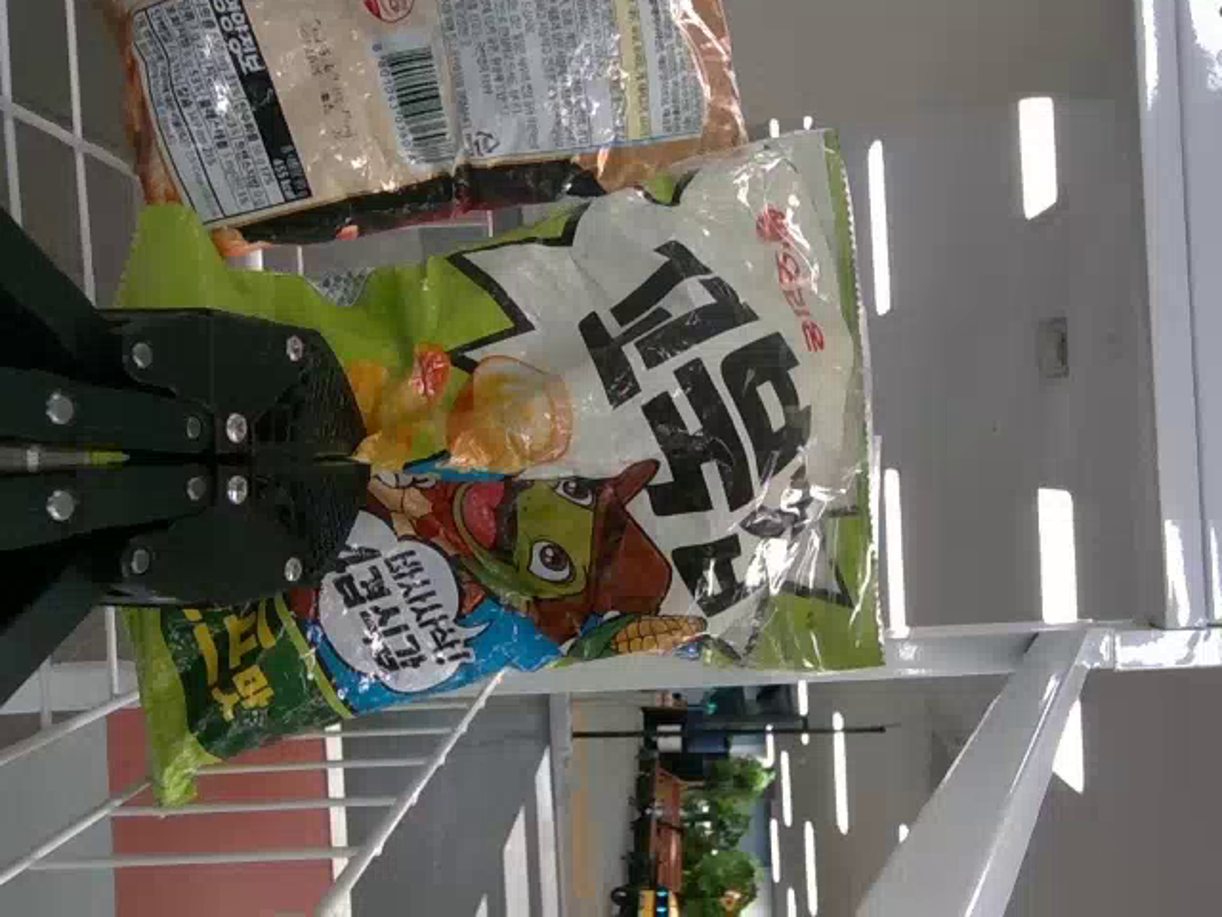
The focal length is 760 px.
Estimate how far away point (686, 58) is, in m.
0.248
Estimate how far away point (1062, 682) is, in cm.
21.9
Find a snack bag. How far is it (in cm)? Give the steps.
Pixel: (298, 119)
Edges: (128, 126), (741, 126)
Size in pixels = 741 - 128 = 613 px
Actual size: about 19.3 cm
Depth = focal length * actual size / size in pixels = 760 * 19.3 / 613 = 23.9 cm
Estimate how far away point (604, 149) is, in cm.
24.9
